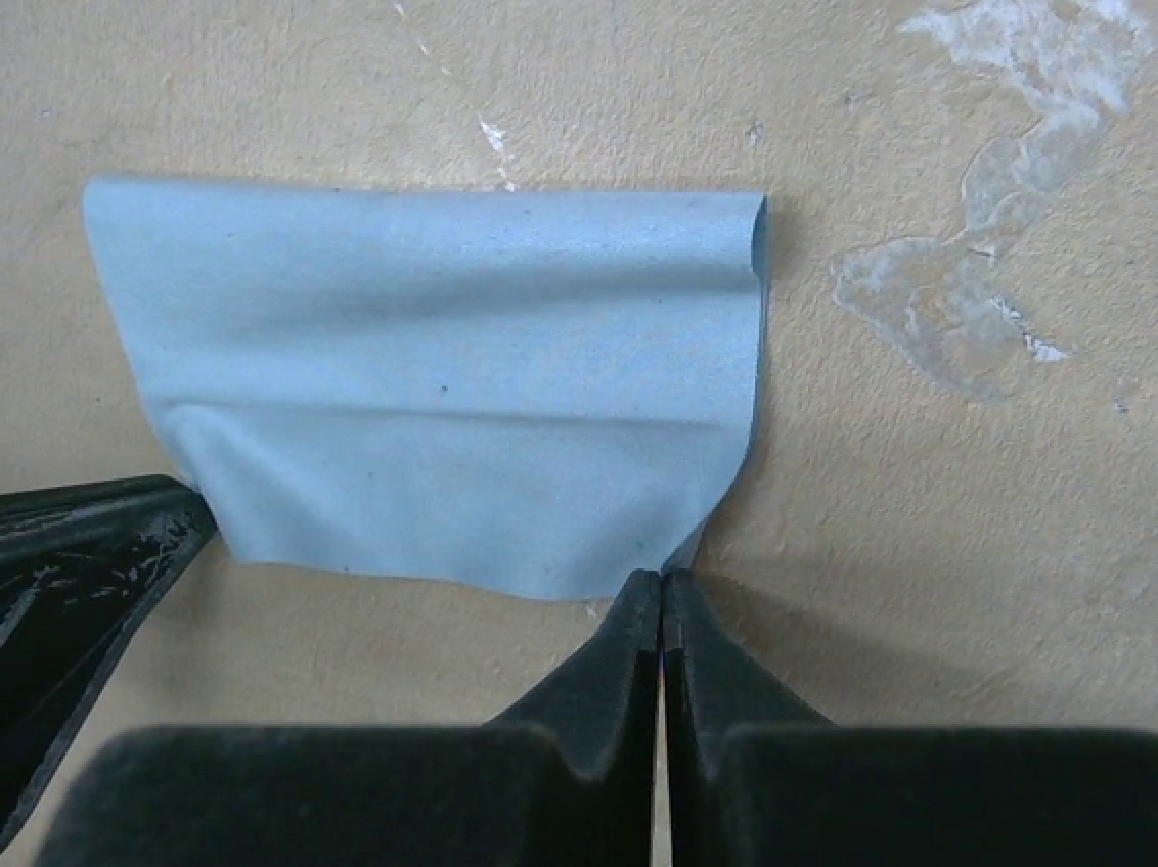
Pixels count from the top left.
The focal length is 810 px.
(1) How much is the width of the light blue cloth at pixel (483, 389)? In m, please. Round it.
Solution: 0.08 metres.
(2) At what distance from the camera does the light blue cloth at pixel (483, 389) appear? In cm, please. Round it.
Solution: 15 centimetres.
